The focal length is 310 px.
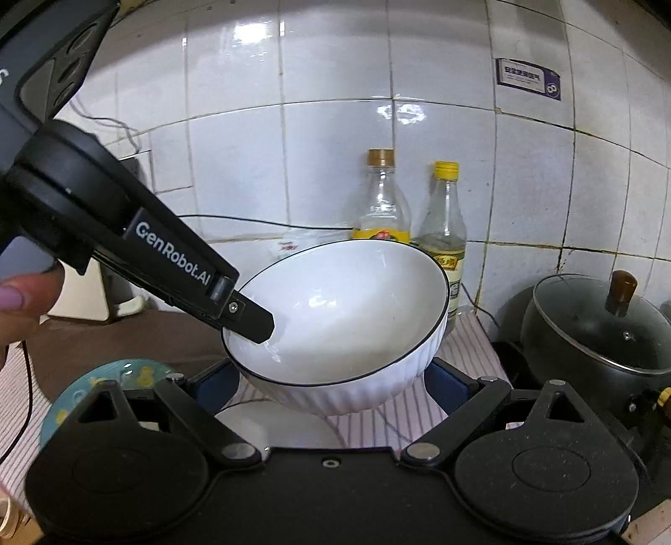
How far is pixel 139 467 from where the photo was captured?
44mm

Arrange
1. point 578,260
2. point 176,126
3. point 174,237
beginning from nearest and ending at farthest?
point 174,237, point 176,126, point 578,260

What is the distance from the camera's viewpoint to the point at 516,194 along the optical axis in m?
0.40

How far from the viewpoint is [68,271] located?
18.17 inches

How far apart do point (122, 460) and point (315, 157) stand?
1.395ft

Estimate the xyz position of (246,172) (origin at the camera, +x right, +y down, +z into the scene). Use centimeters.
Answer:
(-12.7, -17.5, 42.3)

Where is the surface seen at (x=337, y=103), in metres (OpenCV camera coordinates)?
(0.006, -0.254, 0.370)

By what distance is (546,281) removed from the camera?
1.234 ft

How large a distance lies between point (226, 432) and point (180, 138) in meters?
0.48

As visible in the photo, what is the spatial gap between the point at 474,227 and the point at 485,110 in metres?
0.18

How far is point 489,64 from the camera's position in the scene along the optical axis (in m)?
0.32

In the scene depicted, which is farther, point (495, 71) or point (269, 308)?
point (495, 71)

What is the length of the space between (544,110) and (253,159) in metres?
0.45

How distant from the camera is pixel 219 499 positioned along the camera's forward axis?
1.68 inches

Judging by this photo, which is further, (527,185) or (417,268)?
(527,185)

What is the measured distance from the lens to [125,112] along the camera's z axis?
0.38 metres

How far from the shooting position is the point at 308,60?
34.2 cm
